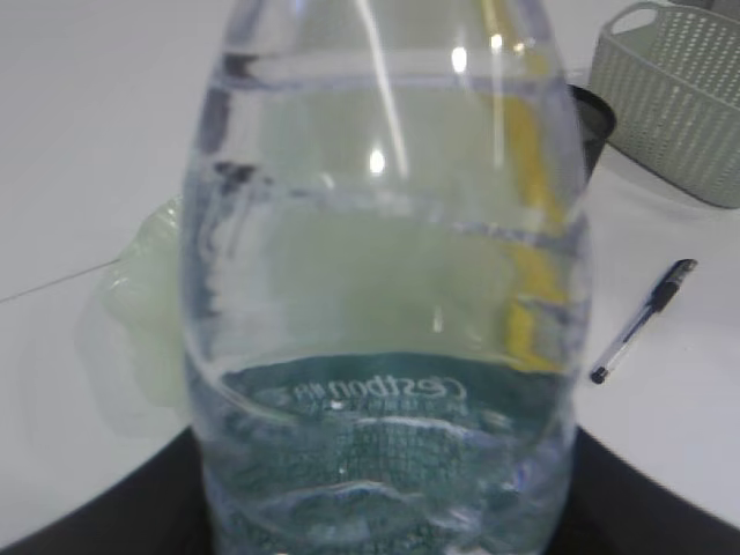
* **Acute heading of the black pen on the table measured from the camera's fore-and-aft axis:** 40°
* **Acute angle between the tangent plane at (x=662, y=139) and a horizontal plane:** 80°
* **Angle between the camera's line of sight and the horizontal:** 48°
